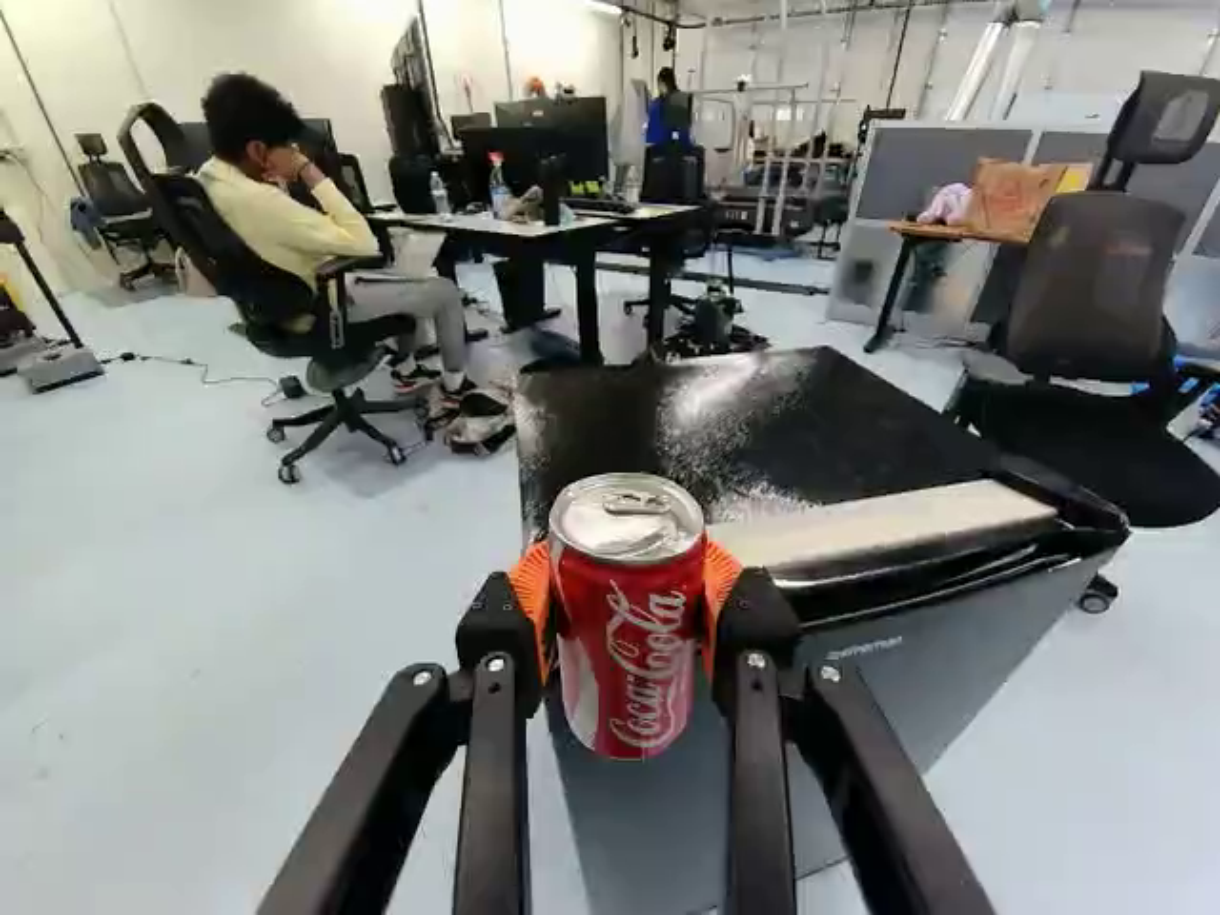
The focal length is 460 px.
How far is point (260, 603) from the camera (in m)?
1.306
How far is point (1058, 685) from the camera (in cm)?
109.5
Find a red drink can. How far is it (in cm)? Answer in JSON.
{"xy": [630, 544], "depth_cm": 14.8}
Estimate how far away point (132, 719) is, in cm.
102.0
